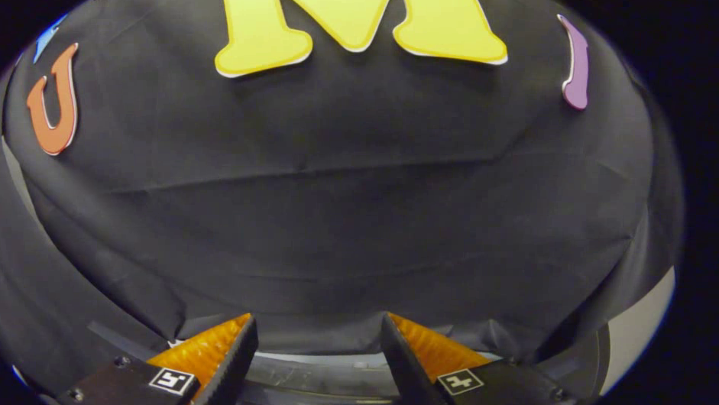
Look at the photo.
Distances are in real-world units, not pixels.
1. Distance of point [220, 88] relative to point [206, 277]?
547 mm
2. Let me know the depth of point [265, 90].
269 mm
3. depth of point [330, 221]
427 mm
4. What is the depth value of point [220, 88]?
255 mm
